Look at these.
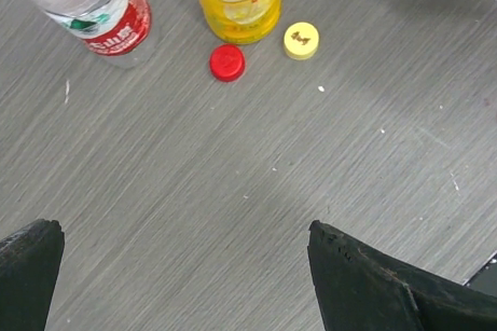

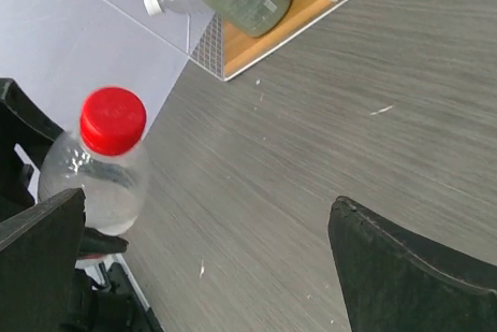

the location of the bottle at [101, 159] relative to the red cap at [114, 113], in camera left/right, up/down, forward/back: 1.2 cm to the left, 2.2 cm down and 2.3 cm forward
